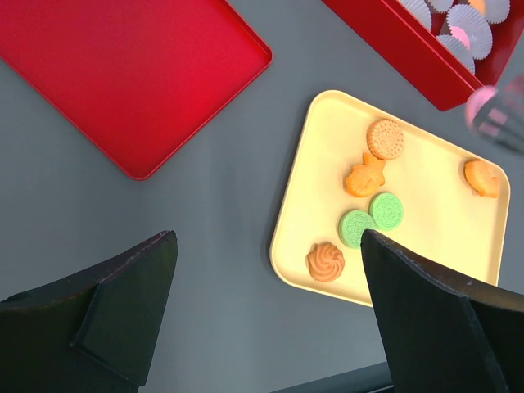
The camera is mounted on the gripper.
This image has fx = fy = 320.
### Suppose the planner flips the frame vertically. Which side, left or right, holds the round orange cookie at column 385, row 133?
Right.

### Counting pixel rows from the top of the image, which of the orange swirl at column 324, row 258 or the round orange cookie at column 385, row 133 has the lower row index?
The round orange cookie.

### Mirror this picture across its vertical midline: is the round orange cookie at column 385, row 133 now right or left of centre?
Left.

